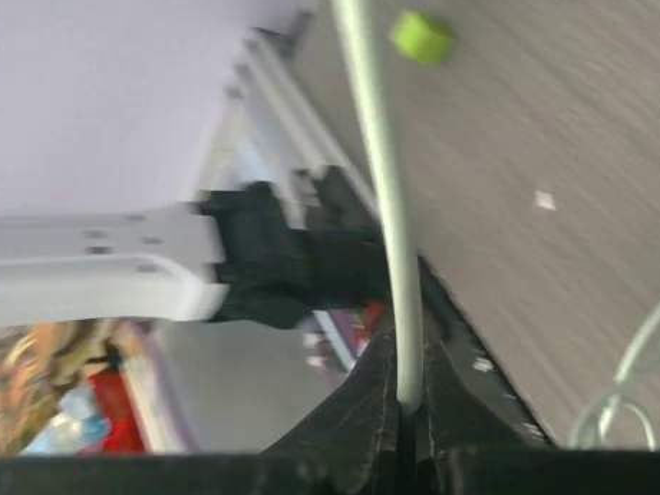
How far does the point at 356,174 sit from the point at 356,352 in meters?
0.151

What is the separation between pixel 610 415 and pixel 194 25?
1.773 ft

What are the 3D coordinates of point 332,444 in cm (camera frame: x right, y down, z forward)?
(0.0, 2.6, 8.2)

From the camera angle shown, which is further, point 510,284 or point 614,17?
point 510,284

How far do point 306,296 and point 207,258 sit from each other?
0.078 meters

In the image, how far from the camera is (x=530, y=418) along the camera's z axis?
14.94 inches

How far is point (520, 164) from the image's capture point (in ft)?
1.276

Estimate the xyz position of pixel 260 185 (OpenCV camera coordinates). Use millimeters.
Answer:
(-45, -41, 436)

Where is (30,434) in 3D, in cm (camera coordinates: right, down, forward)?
(-136.9, 86.9, 305.1)

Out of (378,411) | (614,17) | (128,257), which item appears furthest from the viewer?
(128,257)

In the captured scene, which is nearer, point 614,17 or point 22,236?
point 614,17

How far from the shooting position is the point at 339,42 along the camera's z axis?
0.557 metres

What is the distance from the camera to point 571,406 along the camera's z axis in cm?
35.4

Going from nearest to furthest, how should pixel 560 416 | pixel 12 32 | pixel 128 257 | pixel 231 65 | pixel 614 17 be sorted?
pixel 614 17 → pixel 560 416 → pixel 128 257 → pixel 12 32 → pixel 231 65

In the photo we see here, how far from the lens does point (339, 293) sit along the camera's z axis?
0.462m

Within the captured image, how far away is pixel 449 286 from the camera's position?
44.1cm

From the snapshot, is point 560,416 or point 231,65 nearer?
point 560,416

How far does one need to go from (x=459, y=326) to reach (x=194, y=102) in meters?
0.430

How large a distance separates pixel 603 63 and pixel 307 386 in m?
0.388

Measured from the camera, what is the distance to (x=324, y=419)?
0.092 m

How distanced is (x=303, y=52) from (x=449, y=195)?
0.246 metres

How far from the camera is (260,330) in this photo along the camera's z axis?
2.186ft

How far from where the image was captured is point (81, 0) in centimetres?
59.8
